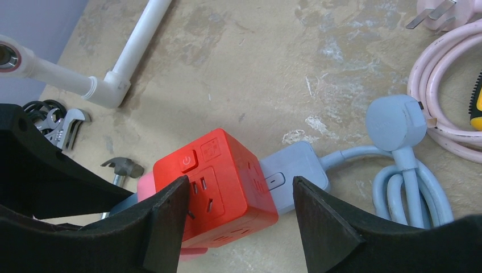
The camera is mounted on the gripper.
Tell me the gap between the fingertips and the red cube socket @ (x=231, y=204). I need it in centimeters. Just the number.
1.4
